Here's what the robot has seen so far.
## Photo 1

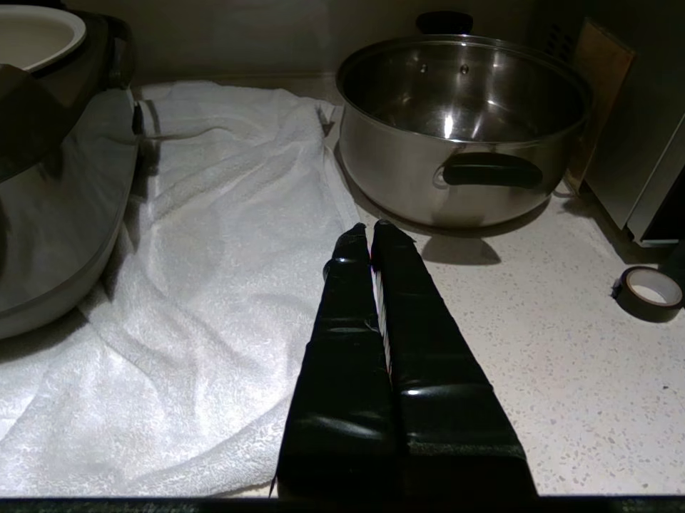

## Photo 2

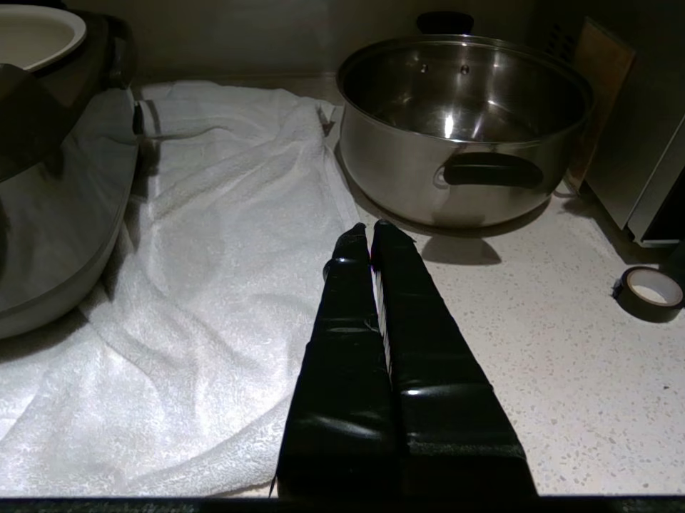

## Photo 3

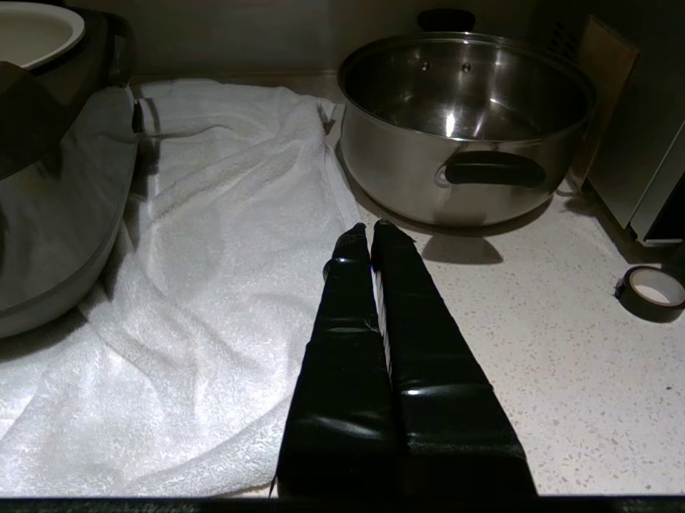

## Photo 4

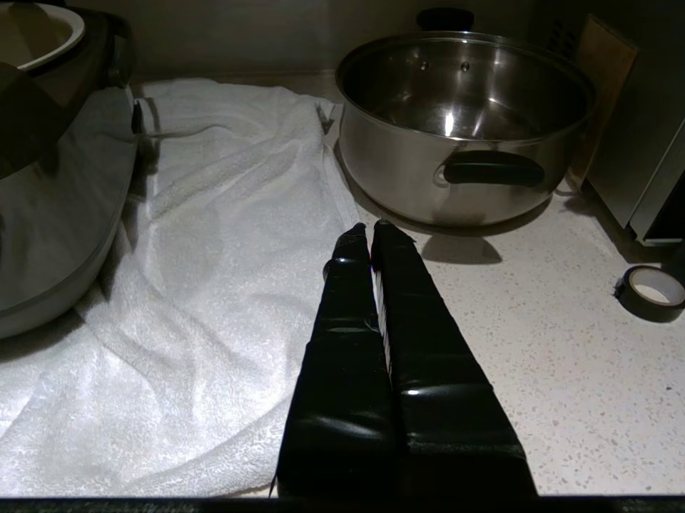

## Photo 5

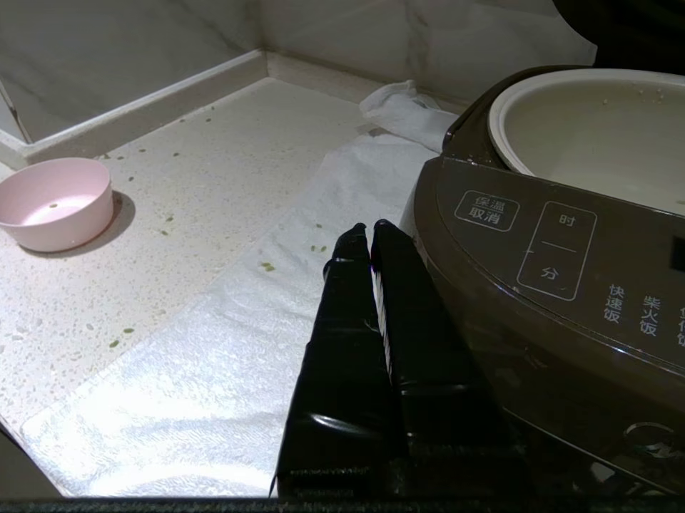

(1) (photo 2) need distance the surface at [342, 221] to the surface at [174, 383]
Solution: 8.6 inches.
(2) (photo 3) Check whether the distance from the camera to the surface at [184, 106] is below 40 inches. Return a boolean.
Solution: True
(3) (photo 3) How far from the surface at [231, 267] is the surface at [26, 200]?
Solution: 6.7 inches.
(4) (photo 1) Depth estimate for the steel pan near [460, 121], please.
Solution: 21.7 inches.
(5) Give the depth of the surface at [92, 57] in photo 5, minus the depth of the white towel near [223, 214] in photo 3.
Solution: 3.9 inches.
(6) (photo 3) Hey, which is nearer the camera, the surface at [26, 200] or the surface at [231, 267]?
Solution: The surface at [26, 200].
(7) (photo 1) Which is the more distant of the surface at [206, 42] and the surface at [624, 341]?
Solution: The surface at [206, 42].
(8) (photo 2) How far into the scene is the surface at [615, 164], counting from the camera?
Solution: 17.3 inches.
